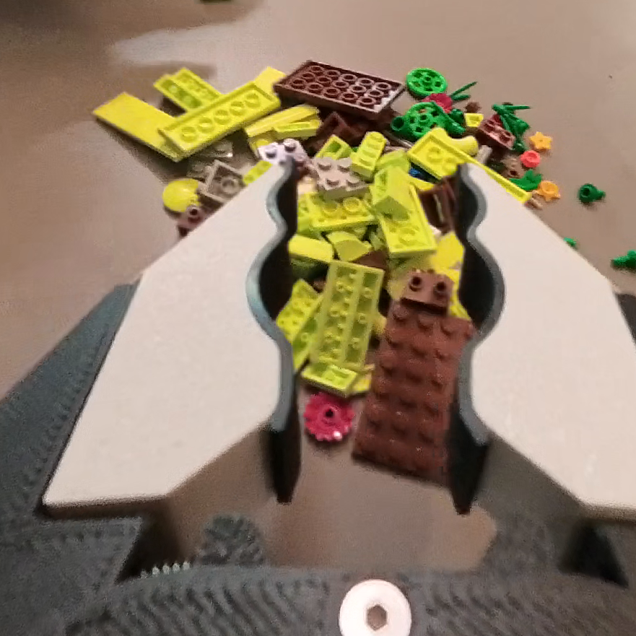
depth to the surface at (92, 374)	8.3 cm
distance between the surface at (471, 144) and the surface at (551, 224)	4.5 cm
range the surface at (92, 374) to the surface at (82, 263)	13.5 cm
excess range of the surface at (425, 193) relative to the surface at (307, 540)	2.8 cm
